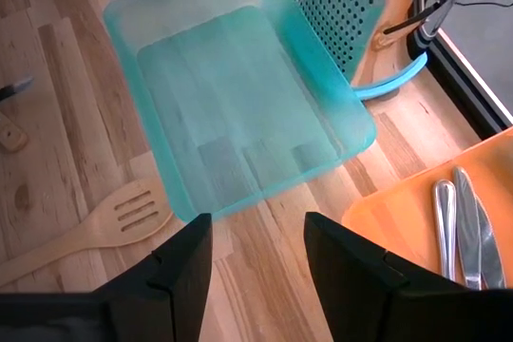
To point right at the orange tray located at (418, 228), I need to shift 168 mm right and 101 mm down.
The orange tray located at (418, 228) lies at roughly 297 mm from the camera.
